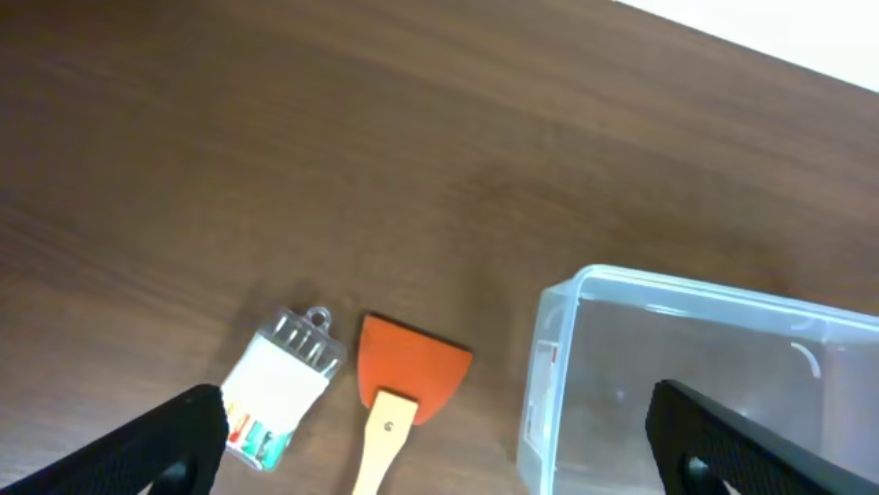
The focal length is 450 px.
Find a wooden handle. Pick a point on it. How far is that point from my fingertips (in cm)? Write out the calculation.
Where the fingertips would meet: at (436, 406), depth ≈ 9.5 cm
Wooden handle: at (389, 424), depth ≈ 35.5 cm
Ahead = object depth - fingertip depth = 35.5 - 9.5 = 26.0 cm
Right of the fingertips ≈ -4.0 cm
Down from the fingertips ≈ 10.6 cm
Distance = √(ahead² + right² + down²) = √(26.0² + (-4.0)² + 10.6²) = 28.4 cm
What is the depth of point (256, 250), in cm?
37.8
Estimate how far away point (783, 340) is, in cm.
42.4
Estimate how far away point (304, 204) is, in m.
0.389
